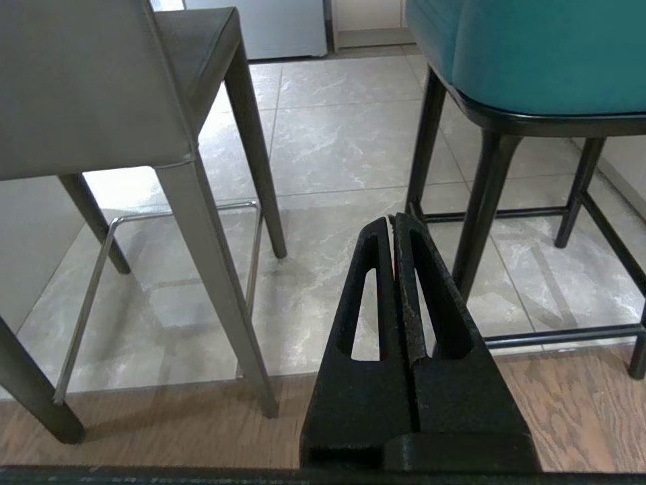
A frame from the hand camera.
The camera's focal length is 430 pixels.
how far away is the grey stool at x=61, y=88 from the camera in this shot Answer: 38.0cm.
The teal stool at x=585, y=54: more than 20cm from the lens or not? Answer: Yes.
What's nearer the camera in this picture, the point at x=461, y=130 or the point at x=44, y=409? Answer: The point at x=44, y=409.
